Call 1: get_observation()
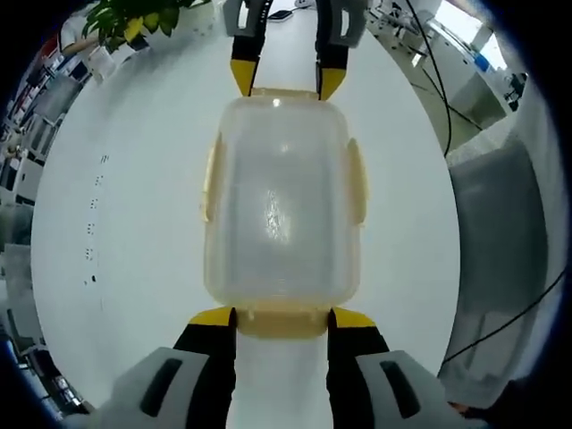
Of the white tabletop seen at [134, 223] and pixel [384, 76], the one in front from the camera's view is the white tabletop seen at [134, 223].
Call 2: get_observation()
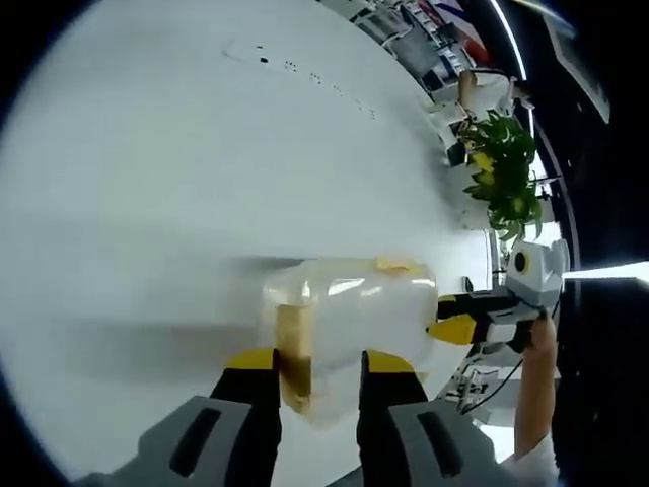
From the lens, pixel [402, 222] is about 12.7 in away.
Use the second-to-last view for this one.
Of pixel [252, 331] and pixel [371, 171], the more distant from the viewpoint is pixel [371, 171].
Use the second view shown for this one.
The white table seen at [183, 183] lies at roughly 5.3 in from the camera.
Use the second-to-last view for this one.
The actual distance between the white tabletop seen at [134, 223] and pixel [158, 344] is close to 6.8 in.
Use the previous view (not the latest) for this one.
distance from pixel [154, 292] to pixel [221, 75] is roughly 14.3 in
